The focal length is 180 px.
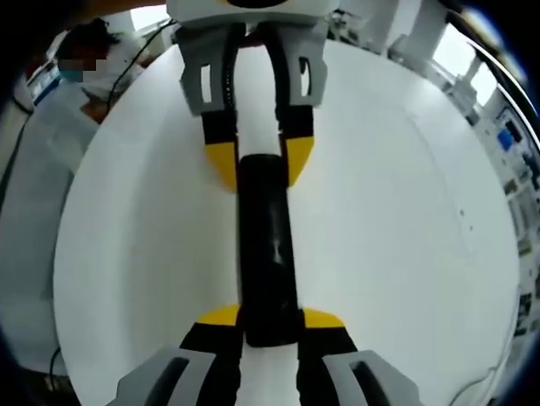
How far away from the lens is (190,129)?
0.197 m

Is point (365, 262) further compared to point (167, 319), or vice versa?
point (365, 262)

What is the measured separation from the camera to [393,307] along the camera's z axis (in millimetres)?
121

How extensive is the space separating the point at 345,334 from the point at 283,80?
15.0cm

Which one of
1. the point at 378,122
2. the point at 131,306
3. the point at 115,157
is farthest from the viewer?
the point at 378,122

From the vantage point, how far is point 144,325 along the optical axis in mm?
105

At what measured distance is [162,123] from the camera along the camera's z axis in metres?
0.203

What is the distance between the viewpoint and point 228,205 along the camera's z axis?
0.512 feet

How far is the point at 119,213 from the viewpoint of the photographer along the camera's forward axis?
14.7 centimetres

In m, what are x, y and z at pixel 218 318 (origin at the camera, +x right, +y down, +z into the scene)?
(-0.027, 0.060, 0.081)

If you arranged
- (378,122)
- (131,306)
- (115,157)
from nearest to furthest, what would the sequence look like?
(131,306)
(115,157)
(378,122)

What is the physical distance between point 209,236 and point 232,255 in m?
0.025

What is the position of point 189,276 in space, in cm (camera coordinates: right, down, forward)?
(-6.5, 5.8, 12.9)

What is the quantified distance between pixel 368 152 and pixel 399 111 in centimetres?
18.0

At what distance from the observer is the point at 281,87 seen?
10.8 cm

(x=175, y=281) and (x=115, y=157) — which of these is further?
(x=115, y=157)

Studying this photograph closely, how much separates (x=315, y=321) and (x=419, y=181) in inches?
8.75

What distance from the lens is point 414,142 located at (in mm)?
217

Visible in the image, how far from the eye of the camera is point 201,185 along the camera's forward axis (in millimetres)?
164

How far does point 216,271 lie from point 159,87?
34.8 centimetres

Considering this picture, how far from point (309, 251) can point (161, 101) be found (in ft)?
0.997

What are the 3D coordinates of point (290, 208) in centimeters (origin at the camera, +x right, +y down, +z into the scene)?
(1.7, 0.5, 15.7)

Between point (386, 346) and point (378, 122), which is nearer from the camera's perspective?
point (386, 346)
